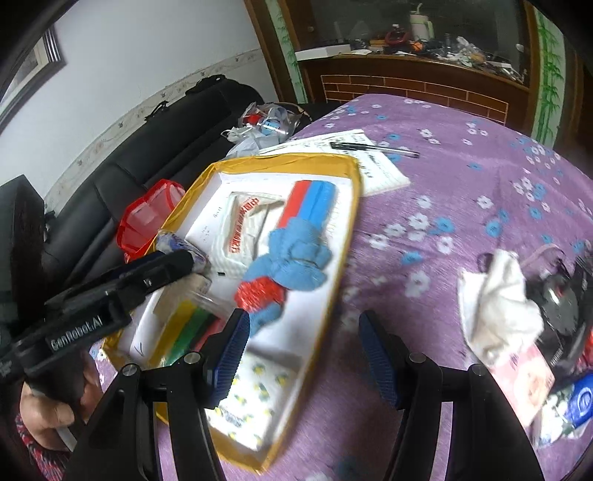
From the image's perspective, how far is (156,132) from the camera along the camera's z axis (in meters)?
0.818

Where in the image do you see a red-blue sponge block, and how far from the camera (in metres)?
[310, 202], 0.248 metres

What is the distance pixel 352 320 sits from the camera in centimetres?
19.0

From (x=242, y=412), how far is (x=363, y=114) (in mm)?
535

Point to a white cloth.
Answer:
(497, 300)

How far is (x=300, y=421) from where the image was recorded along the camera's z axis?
0.147 meters

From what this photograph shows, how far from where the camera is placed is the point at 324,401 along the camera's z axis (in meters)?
0.154

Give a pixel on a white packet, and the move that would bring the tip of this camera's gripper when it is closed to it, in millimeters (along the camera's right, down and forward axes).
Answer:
(247, 229), offset (-65, -65, 128)

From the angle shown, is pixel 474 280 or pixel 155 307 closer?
pixel 474 280

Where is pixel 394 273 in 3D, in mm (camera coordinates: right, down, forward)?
(81, 17, 191)

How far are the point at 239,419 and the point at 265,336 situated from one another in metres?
0.080

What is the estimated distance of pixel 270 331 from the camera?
196mm

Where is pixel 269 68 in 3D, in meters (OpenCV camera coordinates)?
(-0.219, -1.244, 1.130)

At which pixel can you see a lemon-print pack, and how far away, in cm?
(252,400), 14.0 cm

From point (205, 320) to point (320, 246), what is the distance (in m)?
0.126

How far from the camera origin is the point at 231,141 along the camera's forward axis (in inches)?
38.20

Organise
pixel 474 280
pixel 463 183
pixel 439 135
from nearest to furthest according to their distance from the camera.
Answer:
pixel 474 280 < pixel 463 183 < pixel 439 135

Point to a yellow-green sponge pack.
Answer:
(185, 333)

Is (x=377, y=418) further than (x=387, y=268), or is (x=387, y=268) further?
(x=387, y=268)

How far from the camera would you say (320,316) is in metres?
0.194

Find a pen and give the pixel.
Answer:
[369,147]

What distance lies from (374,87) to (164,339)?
122.3 cm

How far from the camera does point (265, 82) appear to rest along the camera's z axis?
50.32 inches
